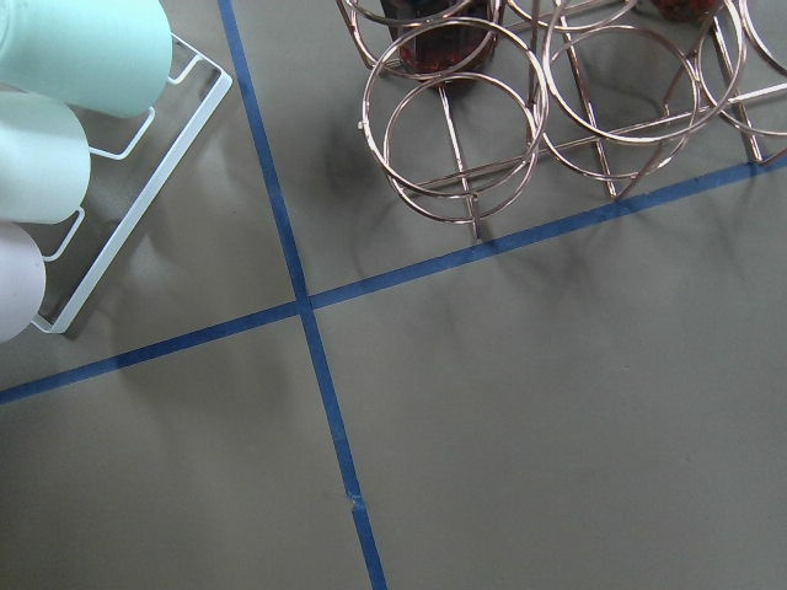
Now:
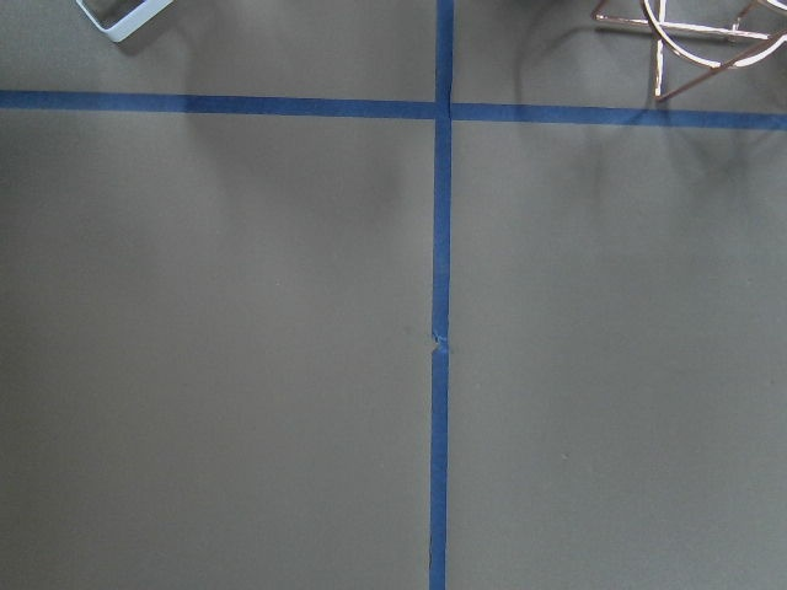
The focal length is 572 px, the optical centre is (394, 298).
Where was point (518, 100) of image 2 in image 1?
[361, 276]
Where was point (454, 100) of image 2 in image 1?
[310, 293]
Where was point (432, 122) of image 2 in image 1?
[298, 317]
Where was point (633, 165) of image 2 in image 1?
[477, 297]
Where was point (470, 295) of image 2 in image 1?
[369, 452]
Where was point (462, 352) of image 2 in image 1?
[378, 504]
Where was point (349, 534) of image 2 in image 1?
out of view
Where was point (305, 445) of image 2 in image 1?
out of view
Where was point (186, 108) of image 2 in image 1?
[118, 366]
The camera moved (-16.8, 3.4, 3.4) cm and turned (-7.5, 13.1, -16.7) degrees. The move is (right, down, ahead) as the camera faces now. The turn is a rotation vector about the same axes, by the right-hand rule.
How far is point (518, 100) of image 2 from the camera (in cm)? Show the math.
Match in image 1: (361, 276)
Lens distortion: small
Without the rotation = (361, 276) rotated by (7.5, -13.1, 16.7) degrees = (245, 170)
Shift in x = 245 - 518 = -273 px
Pixels from centre = 245 - 394 = -149 px
Depth = (focal length * move right - pixels from centre * move ahead) / shift = (572 * (-16.8) - (-149) * 3.4) / (-273) = (-9609.6 - (-506.6)) / (-273) = -9103 / (-273) = 33.3 cm
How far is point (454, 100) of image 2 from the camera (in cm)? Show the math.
Match in image 1: (310, 293)
Lens distortion: small
Without the rotation = (310, 293) rotated by (7.5, -13.1, 16.7) degrees = (186, 170)
Shift in x = 186 - 454 = -268 px
Pixels from centre = 186 - 394 = -208 px
Depth = (focal length * move right - pixels from centre * move ahead) / shift = (572 * (-16.8) - (-208) * 3.4) / (-268) = (-9609.6 - (-707.2)) / (-268) = -8902.4 / (-268) = 33.2 cm
